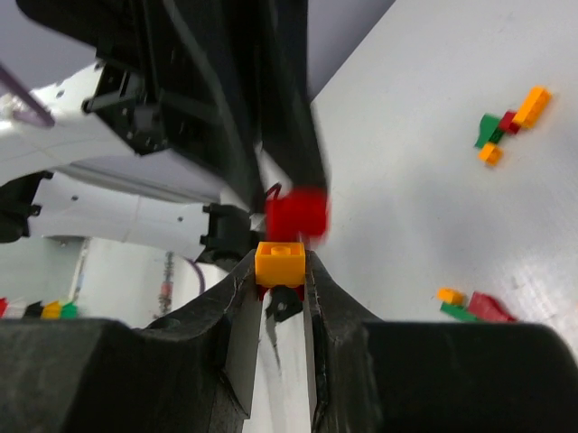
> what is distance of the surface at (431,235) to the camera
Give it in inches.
14.3 inches
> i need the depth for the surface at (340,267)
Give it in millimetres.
465 millimetres
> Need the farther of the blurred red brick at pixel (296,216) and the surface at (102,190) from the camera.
The surface at (102,190)
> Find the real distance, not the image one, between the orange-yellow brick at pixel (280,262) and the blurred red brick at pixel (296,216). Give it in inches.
0.7 inches
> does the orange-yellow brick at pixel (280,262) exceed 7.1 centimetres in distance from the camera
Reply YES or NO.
YES
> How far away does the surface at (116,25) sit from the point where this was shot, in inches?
8.2 inches
